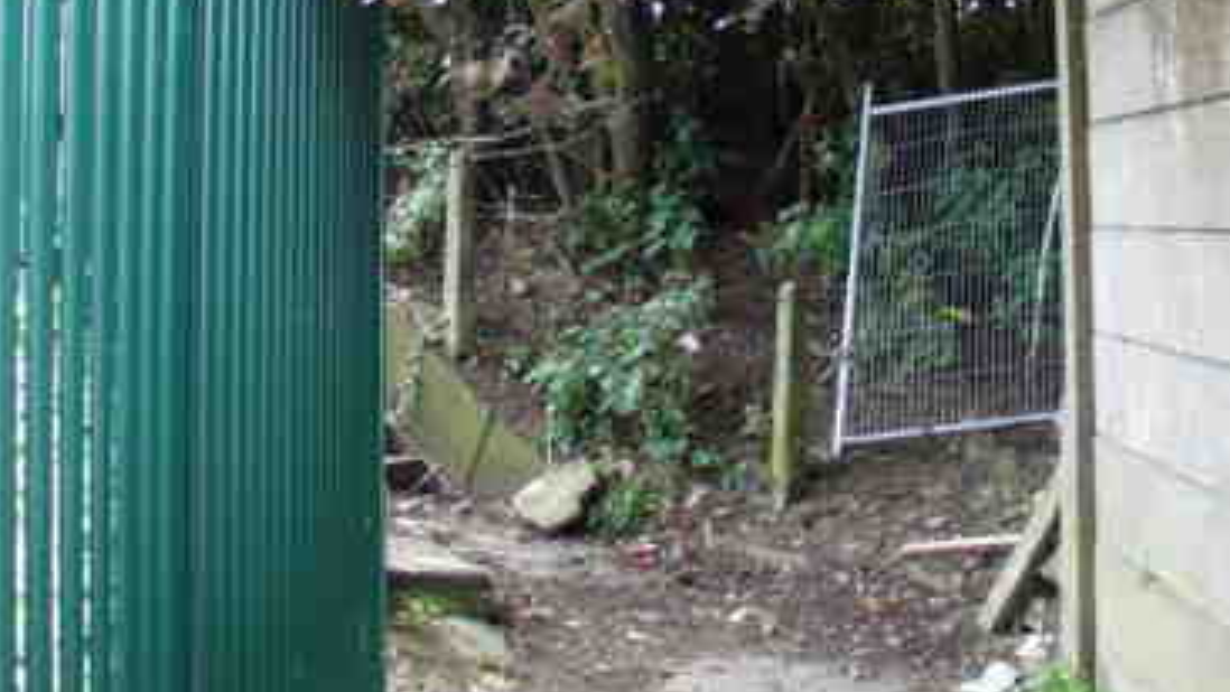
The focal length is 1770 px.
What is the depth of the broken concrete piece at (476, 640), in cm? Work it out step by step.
Edge pixels: (432, 622), (512, 659)
Physical span ~ 34.3 cm
Span in pixels = sqrt((512 - 432)**2 + (659 - 622)**2) = 88 px
Distance = focal length * physical span / span in pixels = 1770 * 34.3 / 88 = 689.9 cm
